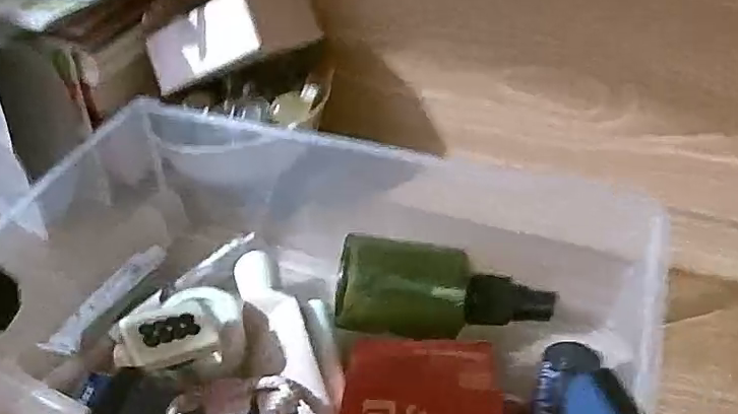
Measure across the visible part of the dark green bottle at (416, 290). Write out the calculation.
Real size ≈ 9.3 cm
Edge pixels: (338, 280), (554, 310)
Size in the image = √((554 - 338)² + (310 - 280)²) = 218 px
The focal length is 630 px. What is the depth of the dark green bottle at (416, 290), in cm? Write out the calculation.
Depth = focal length · real size / size in the image = 630 · 9.3 / 218 = 26.9 cm
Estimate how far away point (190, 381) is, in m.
0.244
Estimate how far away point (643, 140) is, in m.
0.319
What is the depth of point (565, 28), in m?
0.303
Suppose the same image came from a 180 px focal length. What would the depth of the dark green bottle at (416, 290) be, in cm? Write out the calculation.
Depth = focal length · real size / size in the image = 180 · 9.3 / 218 = 7.7 cm
